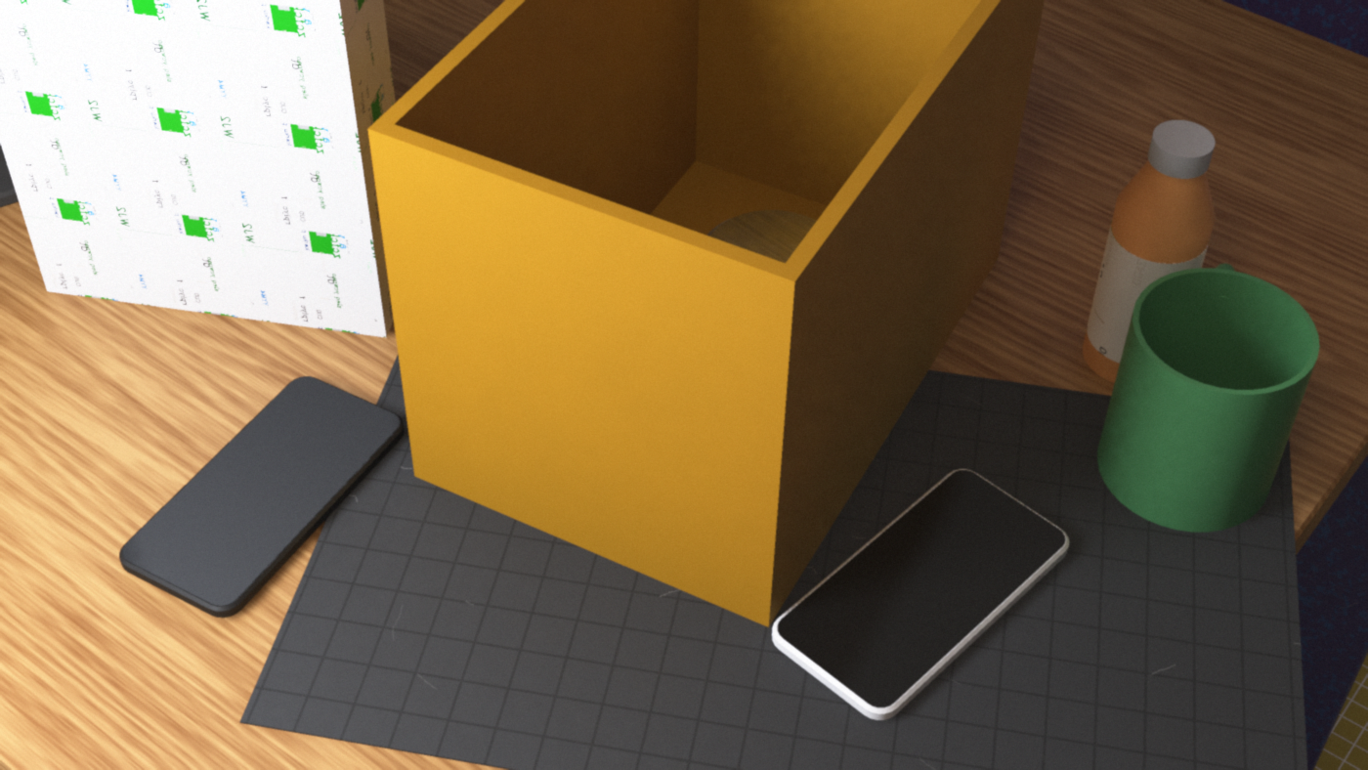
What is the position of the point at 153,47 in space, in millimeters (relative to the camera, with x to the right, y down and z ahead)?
(-257, -163, 894)

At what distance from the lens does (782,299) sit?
726 millimetres

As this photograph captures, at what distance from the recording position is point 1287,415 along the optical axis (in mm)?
873

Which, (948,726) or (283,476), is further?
(283,476)

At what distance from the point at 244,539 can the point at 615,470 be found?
0.190 metres

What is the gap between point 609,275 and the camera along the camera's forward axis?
76.6cm

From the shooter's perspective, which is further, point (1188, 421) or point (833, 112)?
point (833, 112)

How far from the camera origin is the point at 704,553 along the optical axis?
86.0cm

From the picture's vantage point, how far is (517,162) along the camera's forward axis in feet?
2.954

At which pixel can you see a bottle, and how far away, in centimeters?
(1151, 235), 91.9 centimeters

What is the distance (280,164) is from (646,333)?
25.9 centimetres

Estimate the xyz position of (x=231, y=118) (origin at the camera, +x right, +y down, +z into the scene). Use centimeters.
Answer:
(-22.5, -13.2, 91.7)

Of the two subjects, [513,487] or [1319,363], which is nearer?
[513,487]

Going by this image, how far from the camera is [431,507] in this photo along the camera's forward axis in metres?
0.923

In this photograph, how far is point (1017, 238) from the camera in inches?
42.33

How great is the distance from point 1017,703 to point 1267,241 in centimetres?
37.6

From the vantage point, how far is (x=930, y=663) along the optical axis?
2.788ft

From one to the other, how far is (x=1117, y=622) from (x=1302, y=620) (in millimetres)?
734
